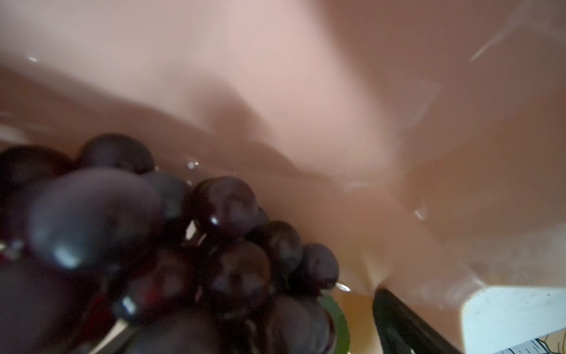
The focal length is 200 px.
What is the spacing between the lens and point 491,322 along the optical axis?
0.239 meters

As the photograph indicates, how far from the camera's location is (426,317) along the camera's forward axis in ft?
0.415

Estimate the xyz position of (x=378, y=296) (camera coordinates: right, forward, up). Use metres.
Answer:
(0.046, 0.090, -0.046)

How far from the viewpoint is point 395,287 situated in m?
0.120

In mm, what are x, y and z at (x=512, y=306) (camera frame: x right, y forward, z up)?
(261, 219, -122)

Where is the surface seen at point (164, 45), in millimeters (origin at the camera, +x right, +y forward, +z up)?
(-28, 49, 33)

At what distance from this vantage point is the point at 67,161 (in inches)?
2.34

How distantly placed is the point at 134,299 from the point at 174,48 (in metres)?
0.064

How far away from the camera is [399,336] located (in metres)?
0.078

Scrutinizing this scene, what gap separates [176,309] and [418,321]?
81 mm

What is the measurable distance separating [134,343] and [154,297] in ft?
0.040

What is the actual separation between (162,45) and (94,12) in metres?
0.014

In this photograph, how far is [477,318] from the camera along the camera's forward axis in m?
0.226

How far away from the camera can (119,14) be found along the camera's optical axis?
0.147 ft

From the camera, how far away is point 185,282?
0.063m

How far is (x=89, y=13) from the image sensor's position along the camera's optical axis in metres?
0.044
